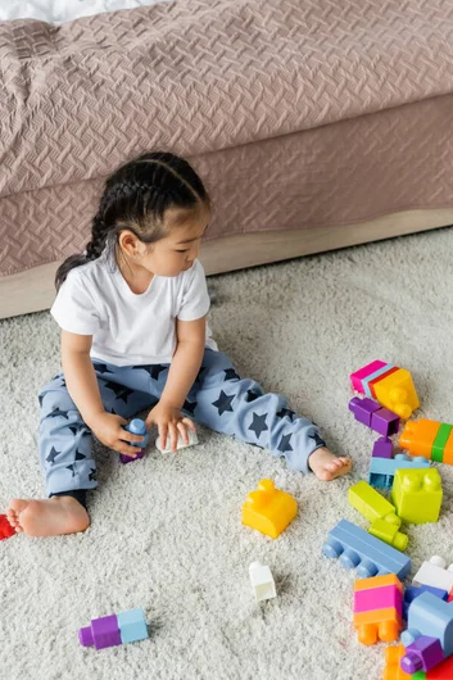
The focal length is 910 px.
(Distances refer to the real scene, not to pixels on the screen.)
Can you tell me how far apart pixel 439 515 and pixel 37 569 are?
594mm

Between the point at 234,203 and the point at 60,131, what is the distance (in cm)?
35

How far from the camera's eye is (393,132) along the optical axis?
5.74ft

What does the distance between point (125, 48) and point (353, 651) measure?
1.14m

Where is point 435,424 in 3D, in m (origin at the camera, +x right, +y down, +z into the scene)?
(0.34, 0.13, 1.45)

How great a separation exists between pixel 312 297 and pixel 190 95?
1.49 feet

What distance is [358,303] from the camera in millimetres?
1765

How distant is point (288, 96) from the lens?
1.65 meters

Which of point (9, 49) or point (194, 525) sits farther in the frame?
point (9, 49)

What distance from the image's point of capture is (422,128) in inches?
69.4

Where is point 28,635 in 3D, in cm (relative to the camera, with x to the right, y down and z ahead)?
(-27, 40, 122)

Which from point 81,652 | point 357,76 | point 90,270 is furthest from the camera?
point 357,76

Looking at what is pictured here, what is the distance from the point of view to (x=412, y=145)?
69.9 inches

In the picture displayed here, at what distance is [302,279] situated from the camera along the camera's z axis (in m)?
1.84

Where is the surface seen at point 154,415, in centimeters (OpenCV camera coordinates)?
(-12, 12, 147)

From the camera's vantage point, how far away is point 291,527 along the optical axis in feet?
4.41

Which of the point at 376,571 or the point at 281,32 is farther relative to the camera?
the point at 281,32

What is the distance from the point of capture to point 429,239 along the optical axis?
1908 mm

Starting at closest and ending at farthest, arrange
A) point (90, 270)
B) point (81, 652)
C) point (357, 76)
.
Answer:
1. point (81, 652)
2. point (90, 270)
3. point (357, 76)

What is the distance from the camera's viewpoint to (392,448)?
1.43 meters

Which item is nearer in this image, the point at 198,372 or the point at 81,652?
the point at 81,652

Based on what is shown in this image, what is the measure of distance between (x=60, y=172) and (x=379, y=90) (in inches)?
23.7

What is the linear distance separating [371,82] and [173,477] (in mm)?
812
